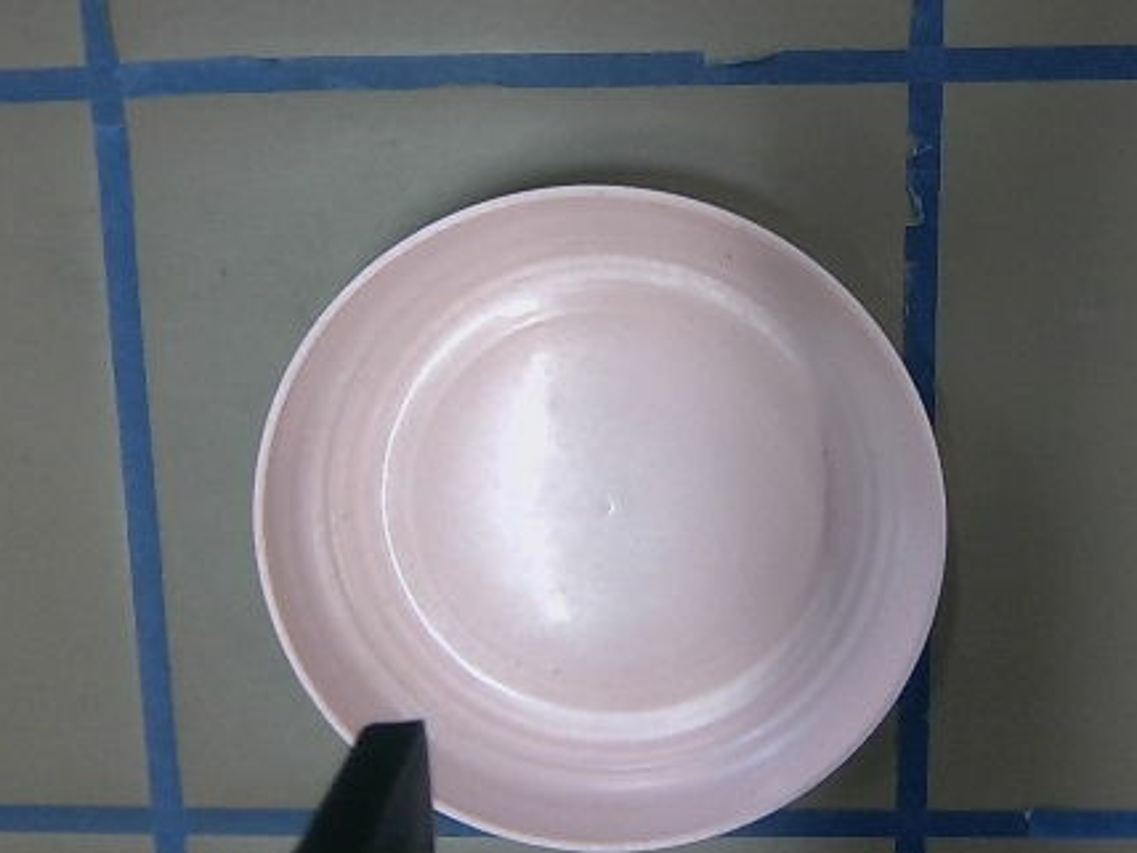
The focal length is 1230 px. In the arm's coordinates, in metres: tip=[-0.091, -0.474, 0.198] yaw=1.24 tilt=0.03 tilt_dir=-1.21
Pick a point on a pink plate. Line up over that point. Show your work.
Pink plate: at (601, 508)
Where the gripper would land: (760, 397)
Gap right in the picture ≈ -0.049 m
Gap up in the picture ≈ -0.035 m
Picture right, in the arm's axes = (cos(yaw), sin(yaw)) = (cos(1.24), sin(1.24)) = (0.325, 0.946)
Picture up, in the arm's axes = (-sin(yaw), cos(yaw)) = (-0.946, 0.325)
Move = gap right × picture right + gap up × picture up = -0.049 × (0.325, 0.946) + (-0.035) × (-0.946, 0.325) = (0.017, -0.058) m
Goal = tip + move = (-0.091, -0.474) + (0.017, -0.058) = (-0.074, -0.532) m
Distance to move = √(0.017² + (-0.058)²) = 0.060 m
Lined up to begin with (within 0.02 m)? 0.060 ≥ 0.02, so no
